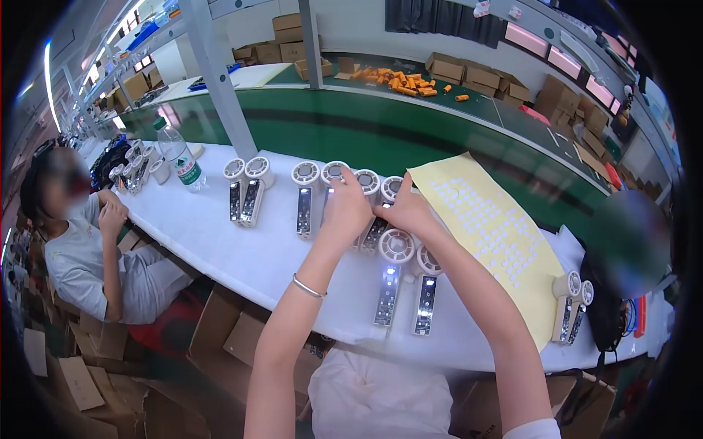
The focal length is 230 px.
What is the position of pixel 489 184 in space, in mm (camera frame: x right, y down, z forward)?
(366, -98, 474)

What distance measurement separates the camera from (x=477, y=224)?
41.1 centimetres

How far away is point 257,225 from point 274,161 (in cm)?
18.4

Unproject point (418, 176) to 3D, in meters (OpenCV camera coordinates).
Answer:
(0.164, -0.104, 0.475)

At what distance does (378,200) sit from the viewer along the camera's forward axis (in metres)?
0.423

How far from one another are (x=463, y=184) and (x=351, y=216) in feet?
1.104

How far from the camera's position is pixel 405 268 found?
37.1 centimetres

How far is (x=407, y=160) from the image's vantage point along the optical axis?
730 mm

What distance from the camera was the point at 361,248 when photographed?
372 mm

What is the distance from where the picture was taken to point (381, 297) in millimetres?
317

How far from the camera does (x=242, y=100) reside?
0.880 metres

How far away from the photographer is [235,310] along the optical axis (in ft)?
2.913

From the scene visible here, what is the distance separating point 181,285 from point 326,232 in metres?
0.855

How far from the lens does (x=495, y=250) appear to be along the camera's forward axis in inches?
15.03

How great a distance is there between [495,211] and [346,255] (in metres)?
0.349

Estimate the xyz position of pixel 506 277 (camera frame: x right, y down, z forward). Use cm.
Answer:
(32.1, 10.8, 35.0)
